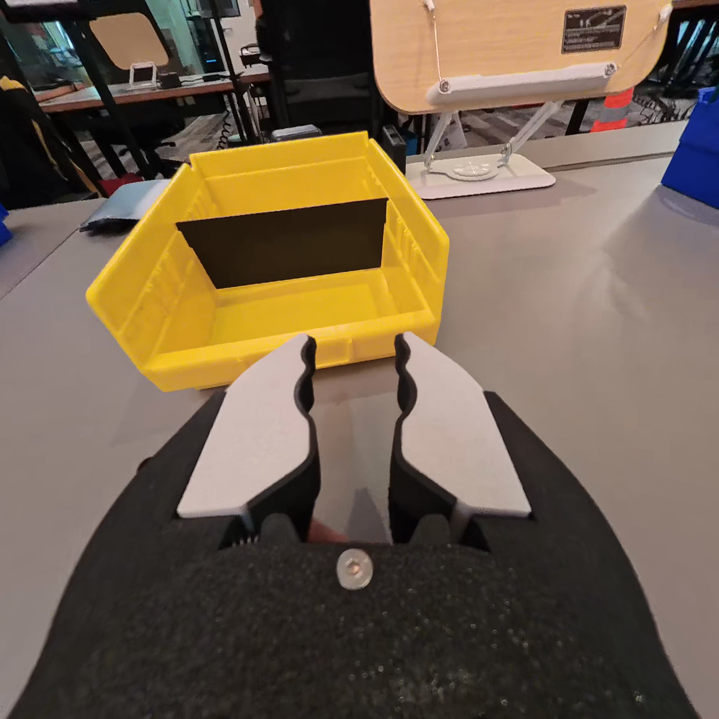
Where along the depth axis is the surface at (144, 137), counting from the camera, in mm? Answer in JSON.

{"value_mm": 2217}

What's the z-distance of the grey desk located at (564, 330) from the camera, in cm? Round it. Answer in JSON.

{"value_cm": 26}

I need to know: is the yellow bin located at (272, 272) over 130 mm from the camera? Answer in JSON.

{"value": true}

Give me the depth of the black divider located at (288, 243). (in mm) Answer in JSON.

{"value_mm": 305}

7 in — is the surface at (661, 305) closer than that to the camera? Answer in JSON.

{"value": false}

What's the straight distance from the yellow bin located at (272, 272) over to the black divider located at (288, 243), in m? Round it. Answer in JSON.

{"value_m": 0.04}

